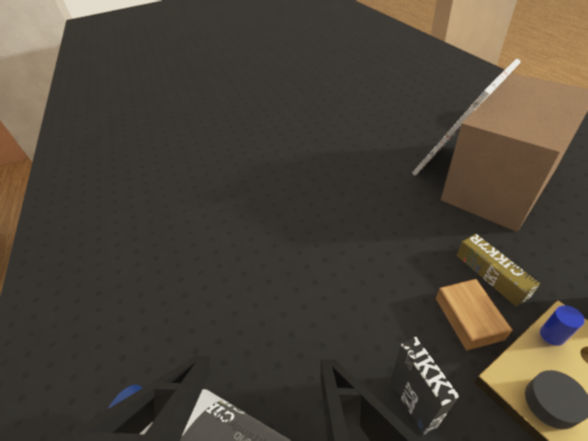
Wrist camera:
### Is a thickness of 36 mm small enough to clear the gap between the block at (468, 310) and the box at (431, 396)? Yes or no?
Yes

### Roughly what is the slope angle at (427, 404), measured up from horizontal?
90 degrees

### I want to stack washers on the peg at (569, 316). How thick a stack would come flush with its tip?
29 mm

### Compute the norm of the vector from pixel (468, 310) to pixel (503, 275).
49 mm

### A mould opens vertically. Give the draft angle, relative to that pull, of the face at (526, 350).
90 degrees

